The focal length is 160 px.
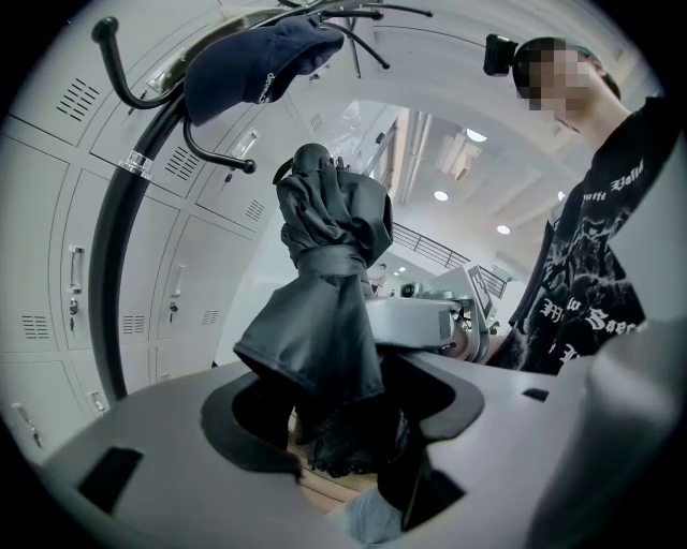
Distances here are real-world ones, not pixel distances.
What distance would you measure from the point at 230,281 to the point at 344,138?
997mm

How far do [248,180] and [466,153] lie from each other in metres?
5.219

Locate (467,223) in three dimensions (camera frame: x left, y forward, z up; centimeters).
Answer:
(-438.9, 479.8, 178.6)

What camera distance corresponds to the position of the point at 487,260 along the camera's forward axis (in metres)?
4.794

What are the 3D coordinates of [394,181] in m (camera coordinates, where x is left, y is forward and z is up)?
(-1.710, 4.905, 3.114)

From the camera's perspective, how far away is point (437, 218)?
522.0 centimetres

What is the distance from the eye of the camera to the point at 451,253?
17.619ft

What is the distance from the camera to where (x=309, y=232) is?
94 millimetres

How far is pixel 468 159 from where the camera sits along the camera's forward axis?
309.2cm

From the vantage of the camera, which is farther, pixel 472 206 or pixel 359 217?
pixel 472 206

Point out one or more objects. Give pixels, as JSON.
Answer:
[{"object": "umbrella", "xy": [326, 268]}]

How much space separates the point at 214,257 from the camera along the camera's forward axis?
1.442ft

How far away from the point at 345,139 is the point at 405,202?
18.373 ft

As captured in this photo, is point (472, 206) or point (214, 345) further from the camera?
point (472, 206)

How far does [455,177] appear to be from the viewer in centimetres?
381.1

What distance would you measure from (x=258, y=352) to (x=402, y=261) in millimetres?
6156

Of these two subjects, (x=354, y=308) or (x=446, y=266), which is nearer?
(x=354, y=308)

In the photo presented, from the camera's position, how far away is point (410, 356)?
8.7 cm
